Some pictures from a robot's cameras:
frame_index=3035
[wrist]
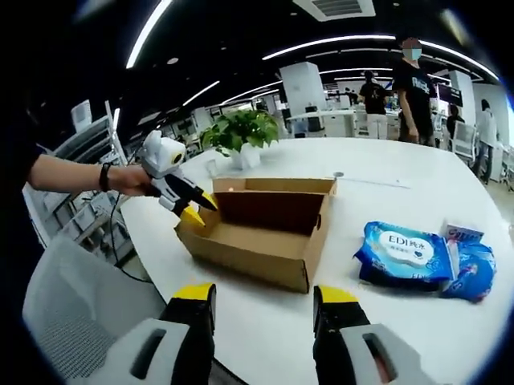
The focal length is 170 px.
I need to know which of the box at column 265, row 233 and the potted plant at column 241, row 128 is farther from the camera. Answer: The more distant is the potted plant.
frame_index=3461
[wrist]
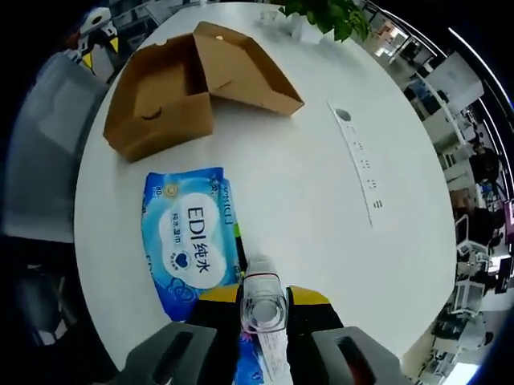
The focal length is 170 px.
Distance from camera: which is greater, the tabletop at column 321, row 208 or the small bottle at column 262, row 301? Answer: My answer is the tabletop.
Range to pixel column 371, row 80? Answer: The depth is 41.6 cm.
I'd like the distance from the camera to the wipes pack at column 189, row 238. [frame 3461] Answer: Around 17.4 cm.
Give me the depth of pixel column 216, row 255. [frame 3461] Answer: 17.9 cm.
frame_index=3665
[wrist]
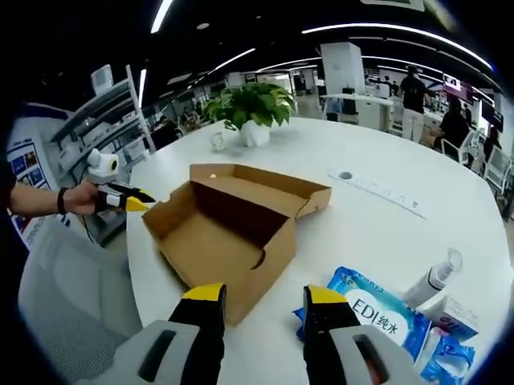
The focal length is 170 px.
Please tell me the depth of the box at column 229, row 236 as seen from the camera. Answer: About 33.8 cm from the camera.
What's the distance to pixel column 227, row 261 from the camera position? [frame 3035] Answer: That's 28.8 cm.
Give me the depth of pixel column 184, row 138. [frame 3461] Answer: Approximately 22.6 cm.
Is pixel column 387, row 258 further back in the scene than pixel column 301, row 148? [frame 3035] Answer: No
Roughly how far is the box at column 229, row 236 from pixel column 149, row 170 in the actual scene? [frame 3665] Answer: Around 88.5 cm.
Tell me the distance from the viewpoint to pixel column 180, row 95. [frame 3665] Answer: I'd estimate 439.0 cm.
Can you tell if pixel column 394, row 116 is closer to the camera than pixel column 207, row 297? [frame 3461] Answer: No
